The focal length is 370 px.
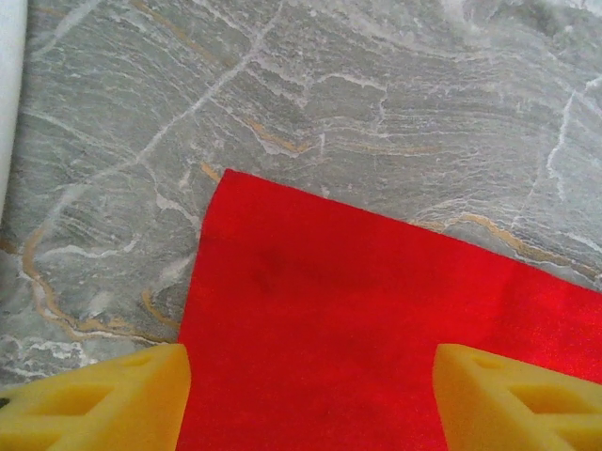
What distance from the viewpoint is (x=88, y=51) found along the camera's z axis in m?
0.11

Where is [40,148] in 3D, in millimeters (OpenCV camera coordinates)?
(-75, -22, 104)

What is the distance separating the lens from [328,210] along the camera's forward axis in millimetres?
113

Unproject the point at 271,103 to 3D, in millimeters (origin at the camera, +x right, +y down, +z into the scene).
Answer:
(-10, -38, 113)

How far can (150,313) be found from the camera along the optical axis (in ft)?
0.35

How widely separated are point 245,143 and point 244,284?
0.04 m

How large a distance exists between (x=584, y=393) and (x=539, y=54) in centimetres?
11.2

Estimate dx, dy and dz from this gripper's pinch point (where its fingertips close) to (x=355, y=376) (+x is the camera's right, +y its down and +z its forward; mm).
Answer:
(14, 12, 22)

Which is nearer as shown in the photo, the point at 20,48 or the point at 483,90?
the point at 20,48

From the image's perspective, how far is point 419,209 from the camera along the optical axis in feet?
0.39

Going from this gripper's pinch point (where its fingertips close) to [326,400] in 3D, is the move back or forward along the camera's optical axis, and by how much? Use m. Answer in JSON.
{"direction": "forward", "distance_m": 0.020}

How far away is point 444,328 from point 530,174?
6.1cm

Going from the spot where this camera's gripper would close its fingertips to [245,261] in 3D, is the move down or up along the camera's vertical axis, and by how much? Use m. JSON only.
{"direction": "up", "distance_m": 0.025}

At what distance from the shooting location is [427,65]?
0.393 ft

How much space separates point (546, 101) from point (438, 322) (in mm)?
85

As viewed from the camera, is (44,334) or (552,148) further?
(552,148)

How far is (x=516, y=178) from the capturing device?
0.12 metres

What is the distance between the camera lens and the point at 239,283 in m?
0.11

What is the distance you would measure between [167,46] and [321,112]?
5.0 cm

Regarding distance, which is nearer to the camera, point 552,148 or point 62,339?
point 62,339

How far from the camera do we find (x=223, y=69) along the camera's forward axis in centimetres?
11.1

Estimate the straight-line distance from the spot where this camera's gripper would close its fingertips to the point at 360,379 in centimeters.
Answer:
3.0

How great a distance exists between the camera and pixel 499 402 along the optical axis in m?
0.06

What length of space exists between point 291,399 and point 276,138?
0.261 ft

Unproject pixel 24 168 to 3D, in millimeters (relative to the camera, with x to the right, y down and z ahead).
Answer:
(-79, -16, 103)
